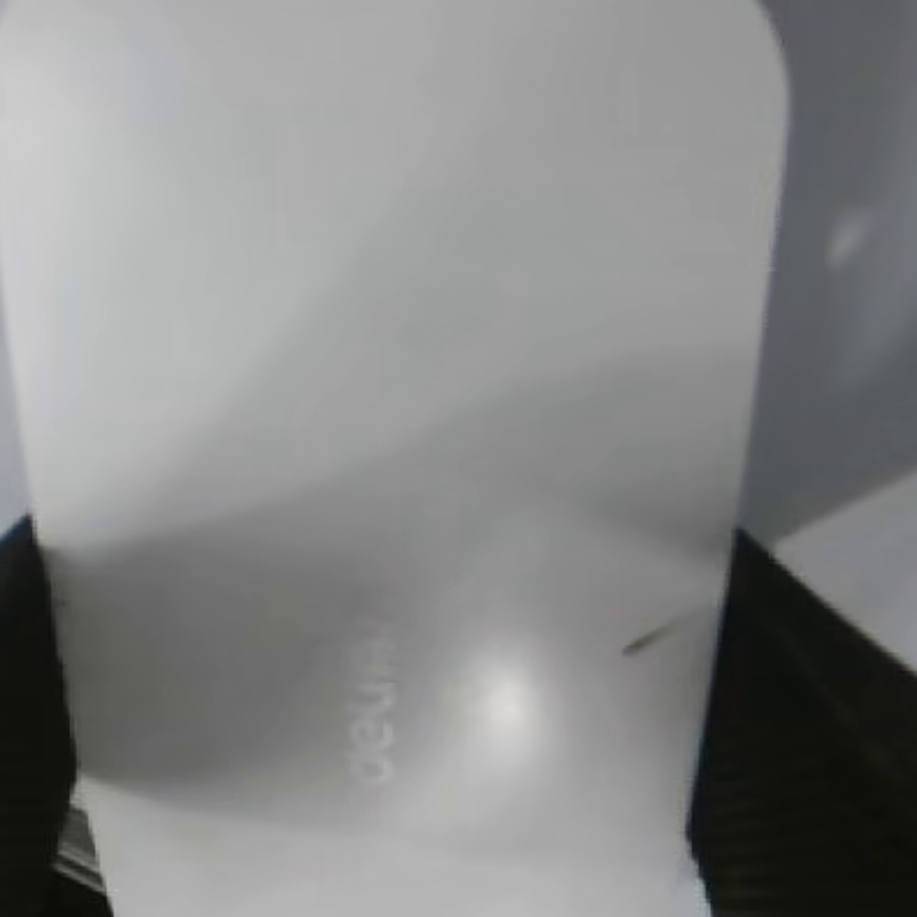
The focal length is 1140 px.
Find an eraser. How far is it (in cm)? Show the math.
Location: (381, 340)
Endpoints: (22, 424), (748, 424)
Span in the image = 748 - 22 = 726 px
True span ~ 6.1 cm
Distance from the camera = focal length * true span / span in the image = 1140 * 6.1 / 726 = 9.6 cm
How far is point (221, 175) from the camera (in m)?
0.09
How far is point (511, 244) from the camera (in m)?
0.09
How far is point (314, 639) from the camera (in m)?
0.10
